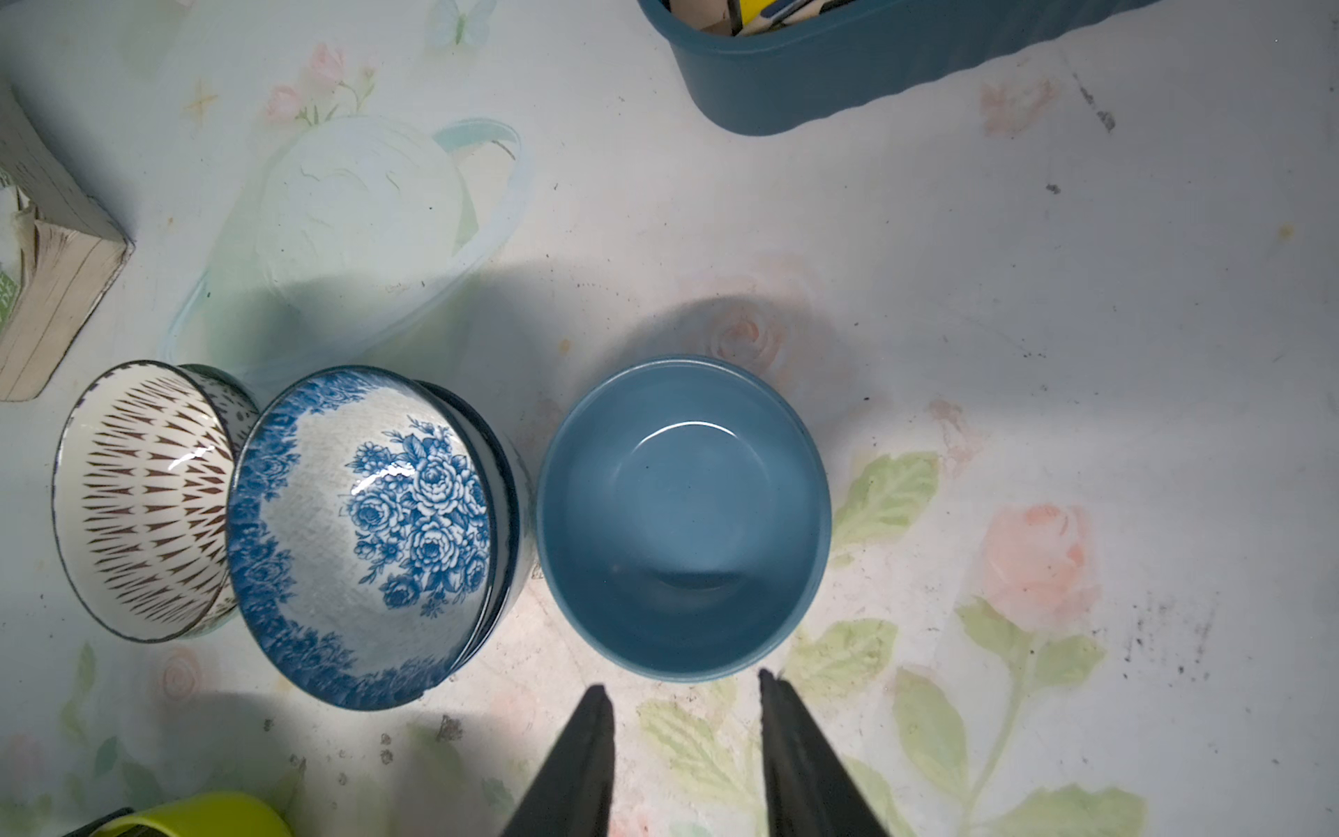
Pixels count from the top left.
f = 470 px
**Planning a pinch grasp on the plain blue bowl near (685, 518): how wide is it? Measure in centimeters. Format: JSON**
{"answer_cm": 11.3}

**How distant is the white lattice bowl near (147, 500) from the blue-floral bowl near (369, 533)? Measure in centimeters. Format: JSON**
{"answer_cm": 12.6}

